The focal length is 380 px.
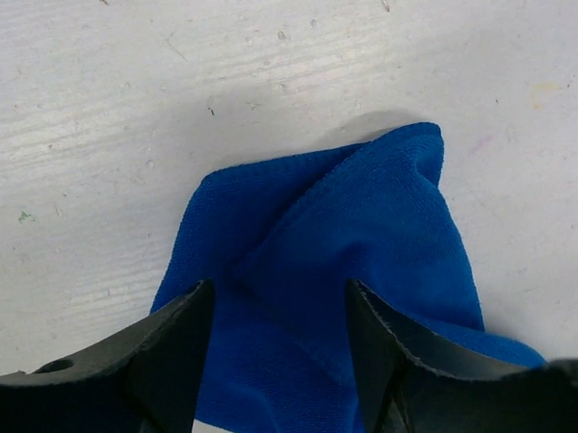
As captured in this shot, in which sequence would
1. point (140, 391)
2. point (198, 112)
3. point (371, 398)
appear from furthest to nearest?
point (198, 112) > point (371, 398) > point (140, 391)

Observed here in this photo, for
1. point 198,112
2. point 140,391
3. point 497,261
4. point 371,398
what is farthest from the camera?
point 497,261

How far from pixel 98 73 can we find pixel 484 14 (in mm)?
156

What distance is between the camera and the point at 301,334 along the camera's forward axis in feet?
0.552

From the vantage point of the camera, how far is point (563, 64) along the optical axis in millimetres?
163

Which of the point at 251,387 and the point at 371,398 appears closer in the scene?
the point at 371,398

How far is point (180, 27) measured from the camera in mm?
143

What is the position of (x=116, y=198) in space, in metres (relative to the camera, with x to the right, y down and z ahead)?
(-0.071, -0.007, 0.155)

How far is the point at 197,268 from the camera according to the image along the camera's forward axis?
6.13 inches

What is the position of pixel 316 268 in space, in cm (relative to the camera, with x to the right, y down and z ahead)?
(1.2, 2.3, 16.2)

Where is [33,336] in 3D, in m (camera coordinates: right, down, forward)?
(-0.112, 0.052, 0.165)

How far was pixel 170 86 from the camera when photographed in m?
0.147

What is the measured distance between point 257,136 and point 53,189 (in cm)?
8.4

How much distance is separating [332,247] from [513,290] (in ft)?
0.345

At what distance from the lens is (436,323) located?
16.9 centimetres

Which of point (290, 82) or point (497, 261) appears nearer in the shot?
point (290, 82)

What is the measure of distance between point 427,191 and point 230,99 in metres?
0.087

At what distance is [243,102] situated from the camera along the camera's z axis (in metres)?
0.151

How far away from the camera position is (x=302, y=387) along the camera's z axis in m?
0.165

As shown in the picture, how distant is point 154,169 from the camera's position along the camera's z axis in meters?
0.154

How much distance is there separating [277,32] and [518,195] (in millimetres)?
134

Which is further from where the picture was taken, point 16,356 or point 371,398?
point 16,356

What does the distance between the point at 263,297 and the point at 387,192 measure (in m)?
0.070
